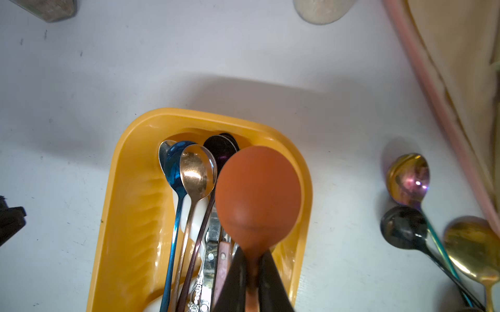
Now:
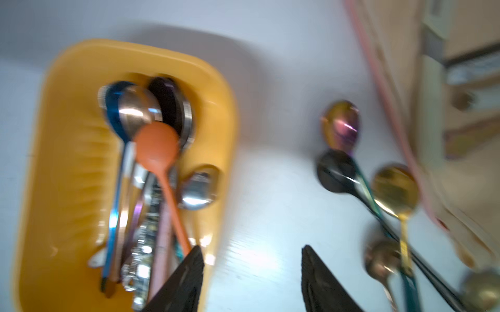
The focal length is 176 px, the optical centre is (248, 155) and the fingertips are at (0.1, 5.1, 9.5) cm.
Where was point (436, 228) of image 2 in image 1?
out of view
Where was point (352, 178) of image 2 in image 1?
[422, 236]
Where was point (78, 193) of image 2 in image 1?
[136, 247]
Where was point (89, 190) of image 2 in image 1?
[144, 241]
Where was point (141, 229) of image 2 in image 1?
[196, 284]
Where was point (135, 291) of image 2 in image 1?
out of view
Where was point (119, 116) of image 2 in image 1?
[180, 174]
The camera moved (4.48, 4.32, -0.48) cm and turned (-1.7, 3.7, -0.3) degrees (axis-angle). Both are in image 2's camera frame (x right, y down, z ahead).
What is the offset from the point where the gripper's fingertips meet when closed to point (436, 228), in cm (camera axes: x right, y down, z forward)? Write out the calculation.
Match in image 1: out of view, so can't triangulate
Estimated depth ≈ 18.4 cm
Right of the camera ≈ 19.8 cm
Down from the camera ≈ 7.2 cm
From the fingertips = (right, down, depth) - fingertips = (19.8, 7.2, 18.4) - (0.1, 5.1, 9.5) = (19.7, 2.1, 8.9) cm
Would closing now pinch that exact spot? no
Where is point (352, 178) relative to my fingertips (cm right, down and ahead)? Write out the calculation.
Match in image 1: (422, 236)
Lens distortion: small
Without the rotation = (422, 236) rotated by (1.7, -3.7, 0.3) degrees = (399, 226)
Parallax in y = 226 - 178 = 48 px
Pixels from centre = 226 - 155 = 71 px
Depth = (focal length * move down - pixels from centre * move ahead) / parallax = (176 * 4.32 - 71 * (-0.48)) / 48 = (760.32 - (-34.08)) / 48 = 794.4 / 48 = 16.6 cm
Right of the camera ≈ 9.8 cm
Down from the camera ≈ 2.0 cm
From the fingertips = (right, down, depth) - fingertips = (9.8, 2.0, 16.6) - (0.1, 5.1, 9.5) = (9.7, -3.1, 7.1) cm
Would closing now pinch that exact spot? no
